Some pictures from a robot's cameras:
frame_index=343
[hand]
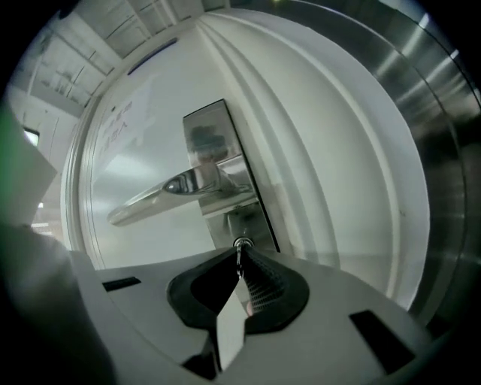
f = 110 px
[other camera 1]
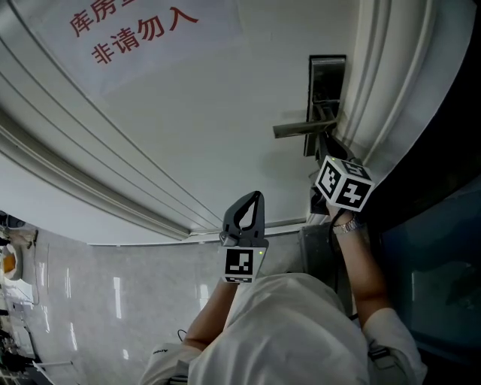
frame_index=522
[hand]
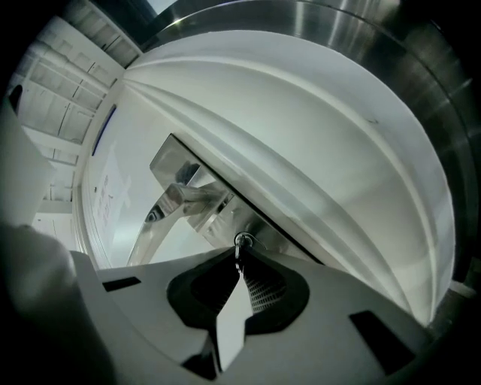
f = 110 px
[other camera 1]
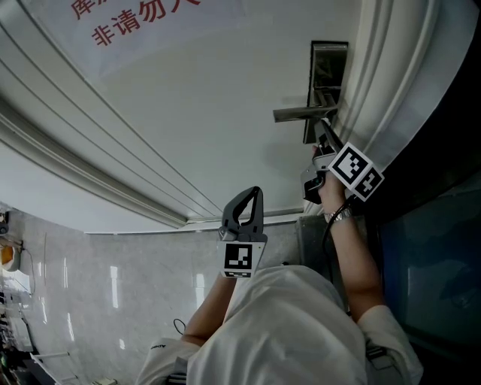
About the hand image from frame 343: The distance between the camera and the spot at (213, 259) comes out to 8.1 cm.
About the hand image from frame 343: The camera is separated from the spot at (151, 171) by 15.3 cm.
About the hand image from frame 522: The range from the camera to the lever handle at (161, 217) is 7.6 cm.
